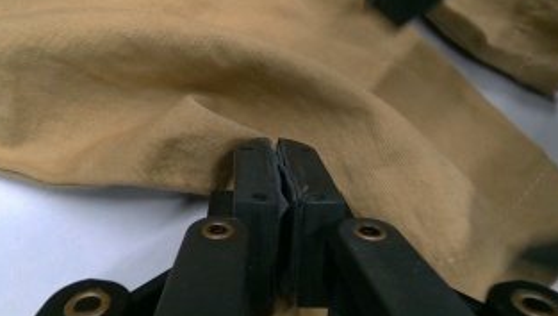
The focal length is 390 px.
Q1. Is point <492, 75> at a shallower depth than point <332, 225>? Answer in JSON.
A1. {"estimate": false}

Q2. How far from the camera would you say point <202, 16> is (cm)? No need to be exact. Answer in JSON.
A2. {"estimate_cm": 13}

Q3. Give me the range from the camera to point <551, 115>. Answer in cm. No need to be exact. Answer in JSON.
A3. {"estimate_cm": 16}

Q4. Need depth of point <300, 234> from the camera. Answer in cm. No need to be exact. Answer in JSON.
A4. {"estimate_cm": 8}

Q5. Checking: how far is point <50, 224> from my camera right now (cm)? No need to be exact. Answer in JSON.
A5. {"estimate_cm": 10}

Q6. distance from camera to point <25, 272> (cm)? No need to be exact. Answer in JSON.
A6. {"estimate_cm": 9}

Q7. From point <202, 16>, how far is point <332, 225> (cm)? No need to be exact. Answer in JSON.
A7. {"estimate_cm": 9}

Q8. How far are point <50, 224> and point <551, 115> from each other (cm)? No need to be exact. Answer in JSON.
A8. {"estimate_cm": 18}

